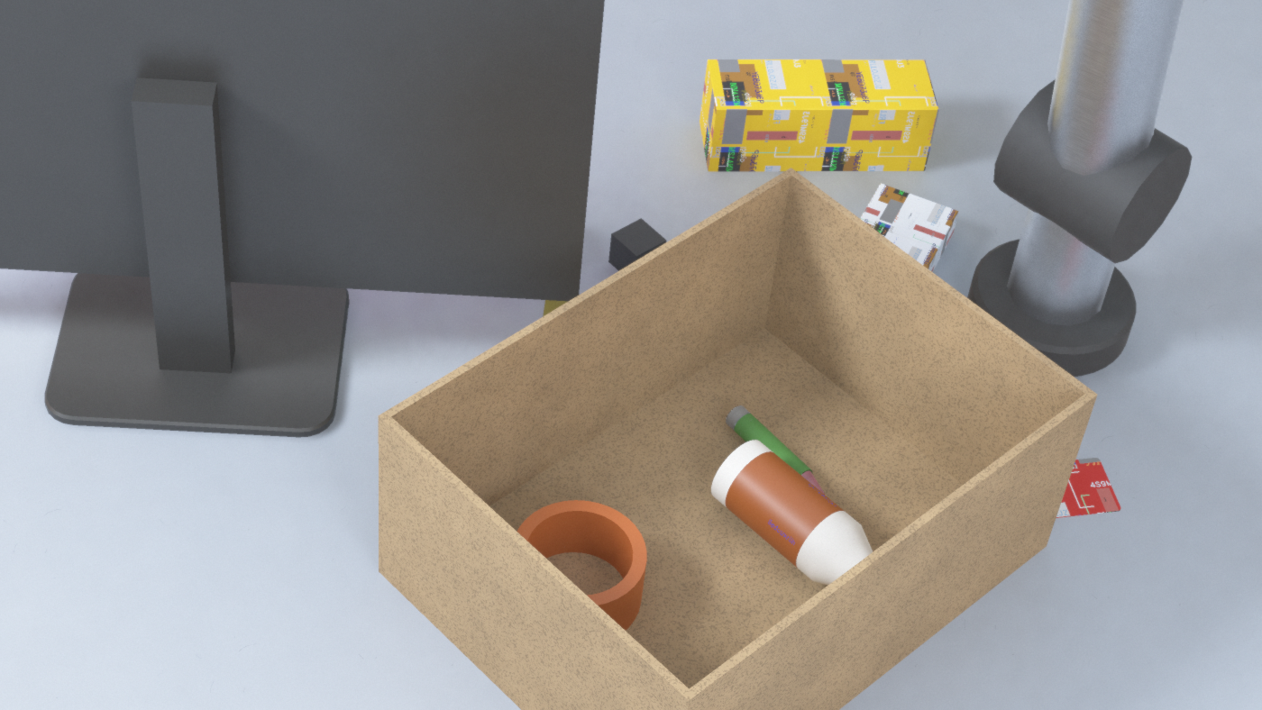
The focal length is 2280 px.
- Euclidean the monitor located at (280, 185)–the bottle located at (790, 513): 0.44 meters
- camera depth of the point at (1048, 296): 1.81 meters
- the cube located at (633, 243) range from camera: 1.86 meters
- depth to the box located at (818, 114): 1.94 meters
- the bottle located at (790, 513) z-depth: 1.65 meters
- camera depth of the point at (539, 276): 1.72 meters
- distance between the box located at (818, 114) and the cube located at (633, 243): 0.21 meters
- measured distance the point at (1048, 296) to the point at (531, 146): 0.46 meters
